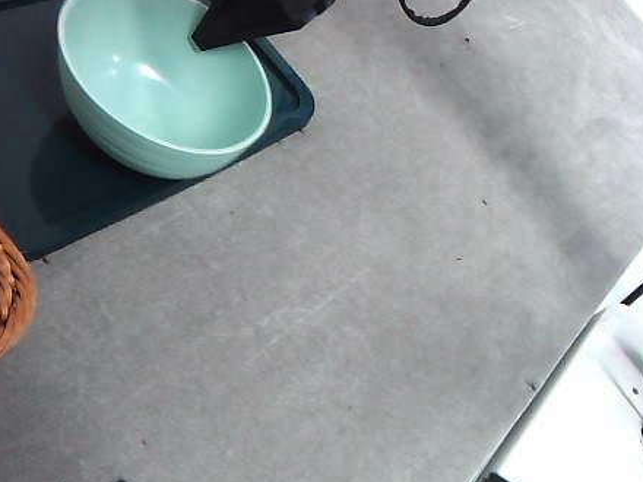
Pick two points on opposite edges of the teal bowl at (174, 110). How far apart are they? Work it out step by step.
Real size ≈ 12.1 cm
Edge pixels: (62, 81), (268, 81)
Apparent size = 268 − 62 = 206 px
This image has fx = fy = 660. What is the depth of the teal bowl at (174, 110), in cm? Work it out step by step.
Distance = focal length × real size ÷ apparent size = 660 × 12.1 ÷ 206 = 38.8 cm
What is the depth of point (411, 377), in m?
0.429
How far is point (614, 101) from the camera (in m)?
0.722
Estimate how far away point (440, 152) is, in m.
0.547
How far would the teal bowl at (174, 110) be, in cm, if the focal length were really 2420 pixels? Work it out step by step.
Distance = focal length × real size ÷ apparent size = 2420 × 12.1 ÷ 206 = 142.1 cm
